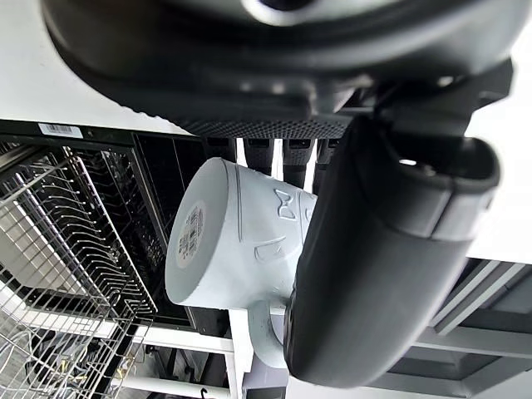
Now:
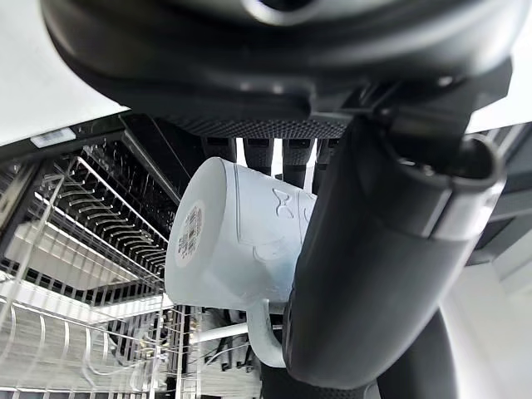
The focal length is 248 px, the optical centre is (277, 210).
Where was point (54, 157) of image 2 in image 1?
[54, 147]
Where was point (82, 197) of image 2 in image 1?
[64, 195]
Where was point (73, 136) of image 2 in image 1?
[80, 136]
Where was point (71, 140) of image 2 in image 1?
[76, 138]
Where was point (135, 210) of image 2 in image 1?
[112, 224]
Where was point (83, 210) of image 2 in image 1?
[60, 207]
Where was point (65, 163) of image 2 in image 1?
[61, 157]
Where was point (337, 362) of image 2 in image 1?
on the gripper
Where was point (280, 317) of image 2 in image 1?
moved
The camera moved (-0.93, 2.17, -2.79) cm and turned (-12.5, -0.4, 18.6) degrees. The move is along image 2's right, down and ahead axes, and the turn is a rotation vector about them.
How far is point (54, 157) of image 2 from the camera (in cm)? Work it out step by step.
Same point in image 1: (54, 147)
Lens distortion: small
With the camera's turn undone = (54, 147) rotated by (12.5, 0.4, -18.6) degrees = (29, 167)
Shift in x = 29 - 54 = -25 px
Pixels from centre = 29 - 277 = -248 px
Depth = (focal length * move right - pixels from centre * move ahead) / shift = (248 * (-0.93) - (-248) * (-2.79)) / (-25) = (-230.64 - 691.92) / (-25) = -922.56 / (-25) = 36.9 cm
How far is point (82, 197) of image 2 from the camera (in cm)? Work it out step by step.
Same point in image 1: (64, 195)
Lens distortion: small
With the camera's turn undone = (64, 195) rotated by (12.5, 0.4, -18.6) degrees = (63, 210)
Shift in x = 63 - 82 = -19 px
Pixels from centre = 63 - 277 = -214 px
Depth = (focal length * move right - pixels from centre * move ahead) / shift = (248 * (-0.93) - (-214) * (-2.79)) / (-19) = (-230.64 - 597.06) / (-19) = -827.7 / (-19) = 43.6 cm
